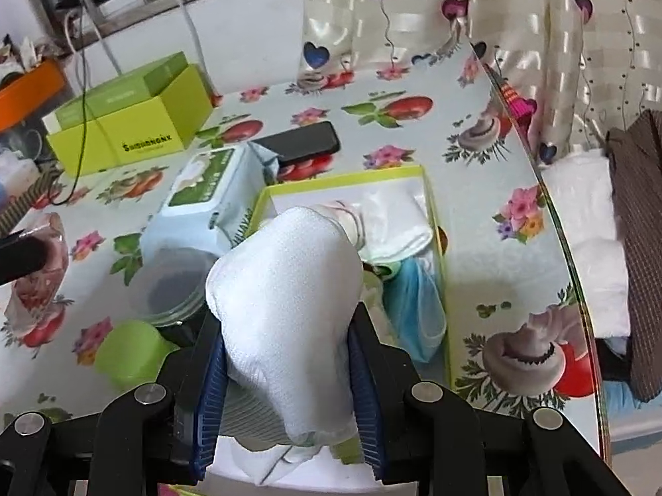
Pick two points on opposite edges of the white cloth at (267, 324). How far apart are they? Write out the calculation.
True size ≈ 3.4 cm
Edges: (220, 322), (347, 328)
Apparent size = sqrt((347 - 220)^2 + (328 - 322)^2) = 127 px
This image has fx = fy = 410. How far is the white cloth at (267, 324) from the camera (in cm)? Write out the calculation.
Distance = focal length * true size / apparent size = 410 * 3.4 / 127 = 11.0 cm
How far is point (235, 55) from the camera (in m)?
0.689
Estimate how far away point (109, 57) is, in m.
0.753
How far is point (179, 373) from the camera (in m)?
0.083
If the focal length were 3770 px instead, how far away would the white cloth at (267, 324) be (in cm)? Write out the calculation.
Distance = focal length * true size / apparent size = 3770 * 3.4 / 127 = 100.9 cm
